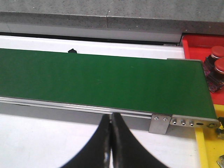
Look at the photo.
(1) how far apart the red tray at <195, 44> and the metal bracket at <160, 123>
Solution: 32.0 centimeters
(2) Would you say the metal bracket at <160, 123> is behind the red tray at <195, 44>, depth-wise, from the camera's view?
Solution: no
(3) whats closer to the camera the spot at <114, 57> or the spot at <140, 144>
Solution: the spot at <140, 144>
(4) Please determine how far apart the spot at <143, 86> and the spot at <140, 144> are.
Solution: 27.9 centimeters
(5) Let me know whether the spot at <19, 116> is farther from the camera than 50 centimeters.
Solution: no
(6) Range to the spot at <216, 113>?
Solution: 35.3 centimeters
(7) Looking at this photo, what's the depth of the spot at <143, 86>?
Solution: 35.1 centimeters
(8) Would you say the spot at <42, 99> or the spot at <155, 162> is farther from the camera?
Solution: the spot at <42, 99>
